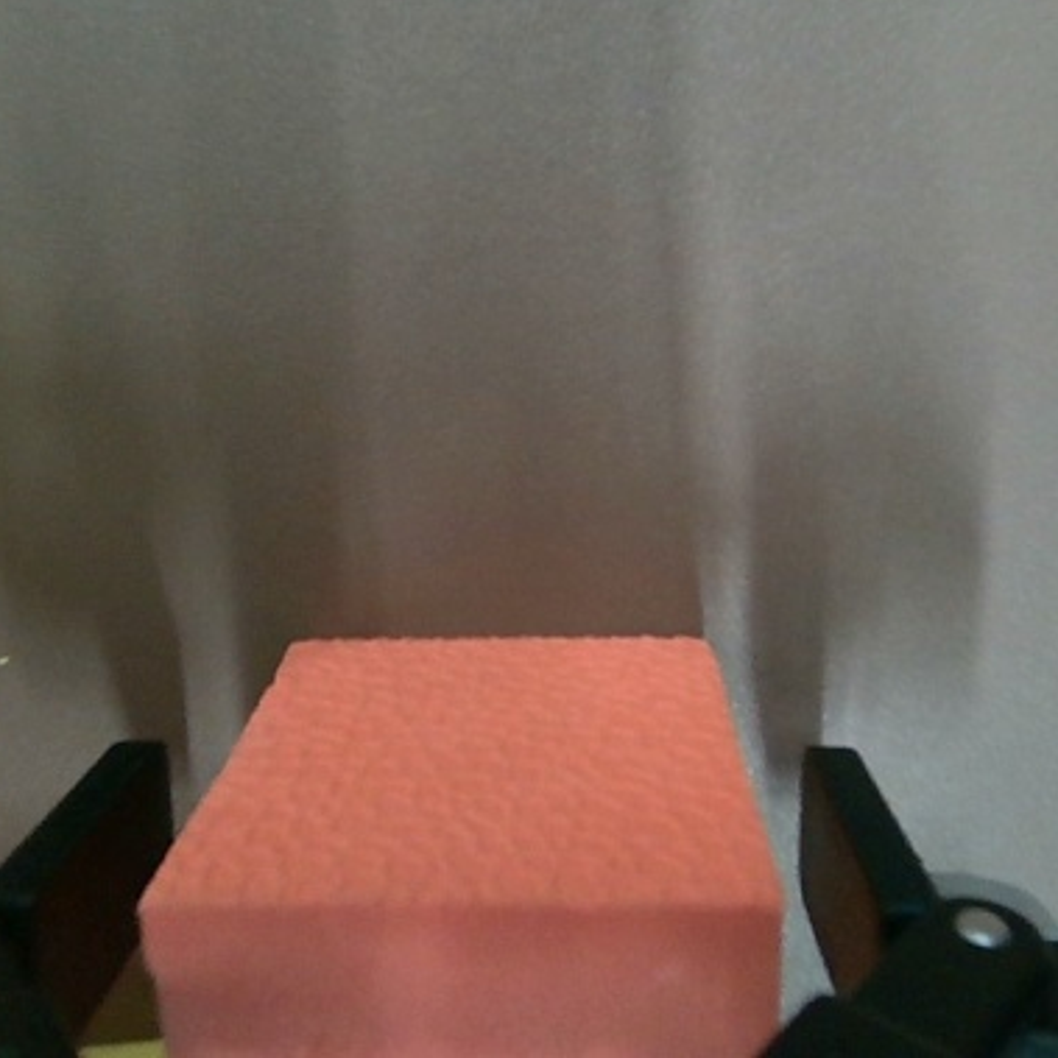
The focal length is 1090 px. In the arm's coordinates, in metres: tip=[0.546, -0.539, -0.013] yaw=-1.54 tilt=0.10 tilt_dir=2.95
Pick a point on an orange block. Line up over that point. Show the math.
Orange block: pixel (475, 838)
Spot straight below the gripper: (485, 809)
Offset right in the image ~ 0.004 m
Offset up in the image ~ 0.029 m (as if seen from straight overhead; perspective puts the point's pixel below the landing spot)
Image right, in the arm's axes = (cos(yaw), sin(yaw)) = (cos(-1.54), sin(-1.54)) = (0.031, -1.000)
Image up, in the arm's axes = (-sin(yaw), cos(yaw)) = (1.000, 0.031)
Move = offset right * image right + offset up * image up = 0.004 * (0.031, -1.000) + 0.029 * (1.000, 0.031) = (0.029, -0.003) m
Target = tip + move = (0.546, -0.539) + (0.029, -0.003) = (0.575, -0.542) m
Distance to move = sqrt(0.029**2 + (-0.003)**2) = 0.029 m
Lined up to begin with (within 0.02 m)? 0.029 >= 0.02, so no
